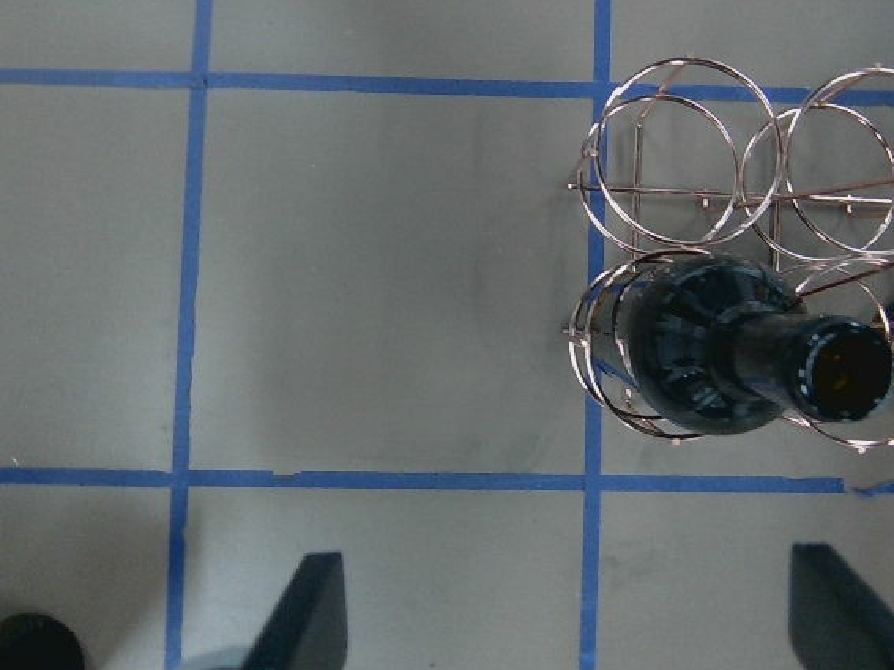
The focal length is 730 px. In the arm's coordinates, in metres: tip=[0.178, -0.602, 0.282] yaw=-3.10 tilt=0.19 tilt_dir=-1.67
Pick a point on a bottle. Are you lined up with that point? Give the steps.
Bottle: at (710, 335)
Spot straight below the gripper: (519, 434)
Offset right in the image ≈ 0.061 m
Offset up in the image ≈ 0.052 m
Image right, in the arm's axes = (cos(yaw), sin(yaw)) = (cos(-3.10), sin(-3.10)) = (-0.999, -0.042)
Image up, in the arm's axes = (-sin(yaw), cos(yaw)) = (0.042, -0.999)
Move = offset right * image right + offset up * image up = 0.061 * (-0.999, -0.042) + 0.052 * (0.042, -0.999) = (-0.059, -0.055) m
Target = tip + move = (0.178, -0.602) + (-0.059, -0.055) = (0.119, -0.657) m
Length of the move = sqrt((-0.059)^2 + (-0.055)^2) = 0.081 m
Lined up (within 0.02 m)? 0.081 >= 0.02, so no
